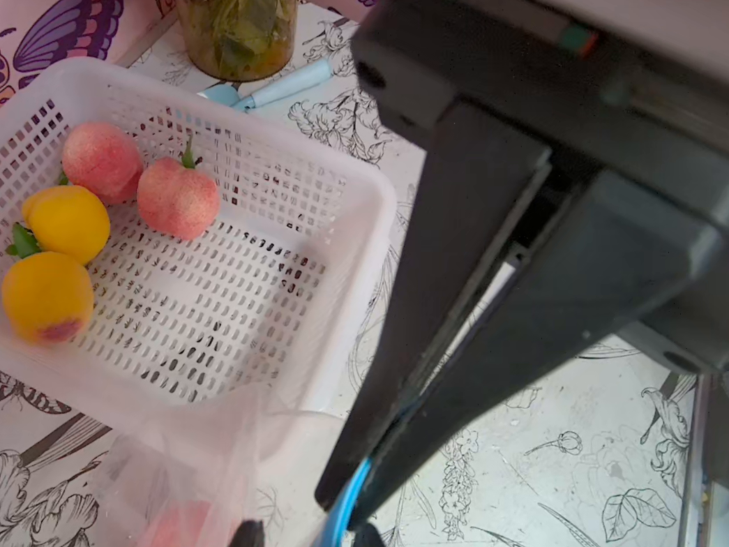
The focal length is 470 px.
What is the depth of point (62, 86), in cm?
44.4
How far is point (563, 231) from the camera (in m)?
0.078
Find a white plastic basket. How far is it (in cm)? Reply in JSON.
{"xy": [227, 310], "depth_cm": 45.4}
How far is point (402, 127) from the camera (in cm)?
11.2
